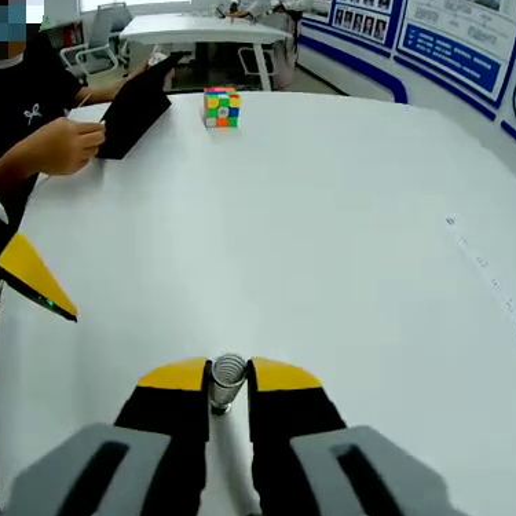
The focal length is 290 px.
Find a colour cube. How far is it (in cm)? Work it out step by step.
Position in the image: (220, 99)
Edge pixels: (204, 108), (240, 108)
Apparent size = 240 - 204 = 36 px
Actual size ≈ 6.0 cm
Depth = focal length · actual size / apparent size = 290 · 6.0 / 36 = 48.3 cm
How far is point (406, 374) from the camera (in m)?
0.196
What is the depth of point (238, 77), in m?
2.574
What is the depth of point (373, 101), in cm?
71.1
